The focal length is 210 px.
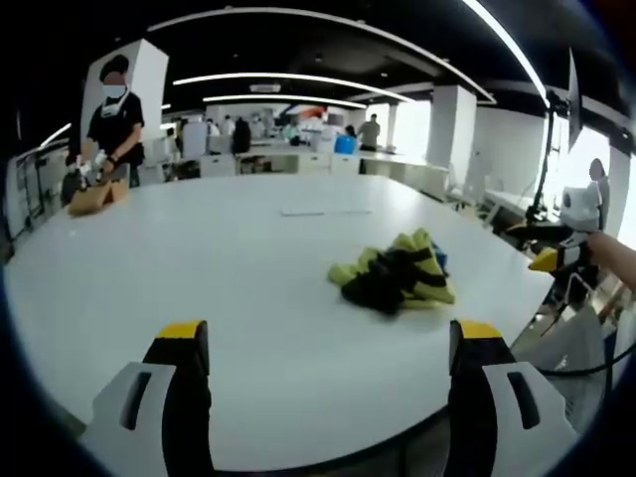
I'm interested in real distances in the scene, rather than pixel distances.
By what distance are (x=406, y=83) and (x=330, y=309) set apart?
218.31 inches

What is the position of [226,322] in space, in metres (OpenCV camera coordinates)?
(-0.149, 0.130, 0.267)

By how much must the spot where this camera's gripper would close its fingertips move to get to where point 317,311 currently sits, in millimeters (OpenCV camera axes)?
(-12, 66, 181)

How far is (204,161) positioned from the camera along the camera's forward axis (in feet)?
6.77

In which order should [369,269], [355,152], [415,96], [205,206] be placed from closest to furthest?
[369,269], [205,206], [355,152], [415,96]

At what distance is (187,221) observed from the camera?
544 mm

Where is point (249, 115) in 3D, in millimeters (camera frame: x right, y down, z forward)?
(-2336, -3607, 5372)

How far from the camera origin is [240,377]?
19.0cm

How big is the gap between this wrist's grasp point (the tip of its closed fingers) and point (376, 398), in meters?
0.15

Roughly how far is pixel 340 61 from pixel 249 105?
3273 millimetres

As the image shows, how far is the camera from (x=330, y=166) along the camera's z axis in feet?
8.38

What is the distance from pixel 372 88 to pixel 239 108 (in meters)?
3.88

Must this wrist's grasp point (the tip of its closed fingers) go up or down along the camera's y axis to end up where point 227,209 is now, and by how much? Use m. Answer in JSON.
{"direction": "up", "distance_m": 0.133}

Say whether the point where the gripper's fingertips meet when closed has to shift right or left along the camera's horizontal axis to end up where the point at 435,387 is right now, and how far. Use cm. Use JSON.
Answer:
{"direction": "right", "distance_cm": 13.3}

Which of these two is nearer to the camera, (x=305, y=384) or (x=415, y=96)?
(x=305, y=384)

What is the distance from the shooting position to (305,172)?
249.9cm

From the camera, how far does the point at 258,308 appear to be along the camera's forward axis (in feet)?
0.98

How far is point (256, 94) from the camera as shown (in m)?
4.96

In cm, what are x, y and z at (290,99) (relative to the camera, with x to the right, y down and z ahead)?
(-112.6, -418.6, 553.2)

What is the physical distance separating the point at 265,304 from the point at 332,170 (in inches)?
96.86

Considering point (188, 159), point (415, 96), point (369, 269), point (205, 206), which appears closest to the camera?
point (369, 269)

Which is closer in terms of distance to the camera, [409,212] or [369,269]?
[369,269]

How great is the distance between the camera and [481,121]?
3.24 m

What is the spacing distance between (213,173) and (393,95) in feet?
16.71

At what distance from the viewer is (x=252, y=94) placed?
4910 mm

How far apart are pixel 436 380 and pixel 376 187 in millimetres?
929

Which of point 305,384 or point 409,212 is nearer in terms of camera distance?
point 305,384
